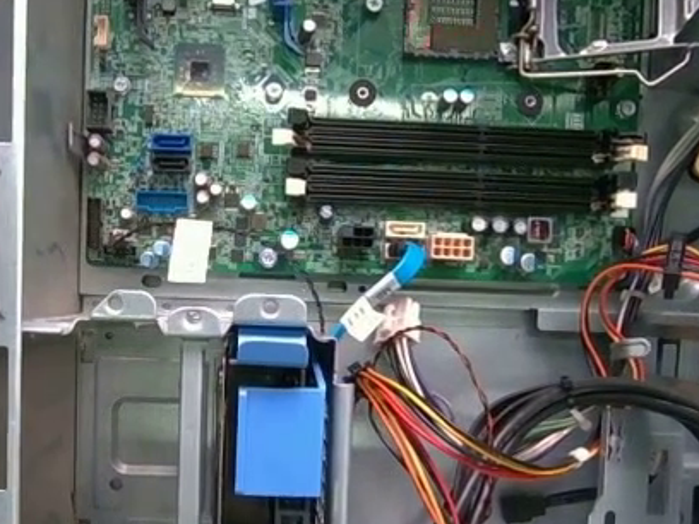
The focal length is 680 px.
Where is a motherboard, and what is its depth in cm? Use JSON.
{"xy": [305, 83], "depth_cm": 29.6}
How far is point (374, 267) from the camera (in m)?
0.303
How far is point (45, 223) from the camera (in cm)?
25.5
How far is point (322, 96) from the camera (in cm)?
29.7
